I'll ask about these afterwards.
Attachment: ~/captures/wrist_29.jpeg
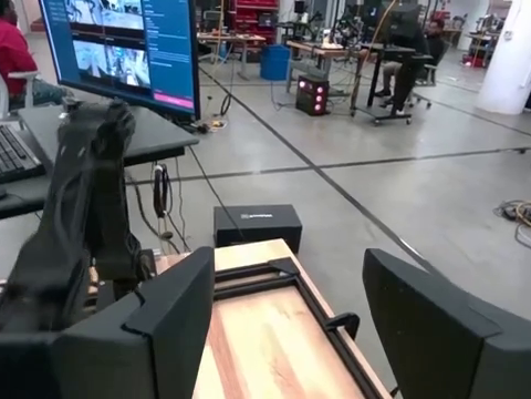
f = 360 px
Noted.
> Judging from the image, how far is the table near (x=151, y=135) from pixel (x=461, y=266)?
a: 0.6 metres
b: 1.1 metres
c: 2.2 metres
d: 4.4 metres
c
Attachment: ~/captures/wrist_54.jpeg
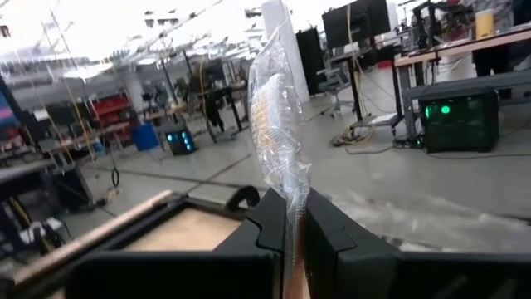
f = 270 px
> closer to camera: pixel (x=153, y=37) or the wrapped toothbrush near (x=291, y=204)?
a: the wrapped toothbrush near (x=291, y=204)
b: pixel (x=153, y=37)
a
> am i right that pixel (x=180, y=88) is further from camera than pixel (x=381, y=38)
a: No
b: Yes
b
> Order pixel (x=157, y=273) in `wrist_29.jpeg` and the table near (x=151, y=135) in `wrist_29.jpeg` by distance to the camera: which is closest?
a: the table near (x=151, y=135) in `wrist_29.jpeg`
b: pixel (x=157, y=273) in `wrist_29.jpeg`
b
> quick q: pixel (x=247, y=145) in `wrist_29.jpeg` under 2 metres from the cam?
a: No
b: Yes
a
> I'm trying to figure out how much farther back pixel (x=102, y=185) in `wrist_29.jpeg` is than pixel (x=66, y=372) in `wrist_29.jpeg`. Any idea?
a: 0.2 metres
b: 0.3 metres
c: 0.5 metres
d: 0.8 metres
c
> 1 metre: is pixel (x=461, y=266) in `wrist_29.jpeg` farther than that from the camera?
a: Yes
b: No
a
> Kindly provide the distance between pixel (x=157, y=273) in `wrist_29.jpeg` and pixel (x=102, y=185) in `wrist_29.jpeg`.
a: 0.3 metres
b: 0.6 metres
a
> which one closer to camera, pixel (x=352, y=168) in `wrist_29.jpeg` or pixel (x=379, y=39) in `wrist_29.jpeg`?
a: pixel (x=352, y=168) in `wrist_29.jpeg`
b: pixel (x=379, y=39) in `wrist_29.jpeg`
a
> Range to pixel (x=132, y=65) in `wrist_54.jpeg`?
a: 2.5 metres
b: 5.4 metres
b
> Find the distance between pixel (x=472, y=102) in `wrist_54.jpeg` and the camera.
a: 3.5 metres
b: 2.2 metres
b
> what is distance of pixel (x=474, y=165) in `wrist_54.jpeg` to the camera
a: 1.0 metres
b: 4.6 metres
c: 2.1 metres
c
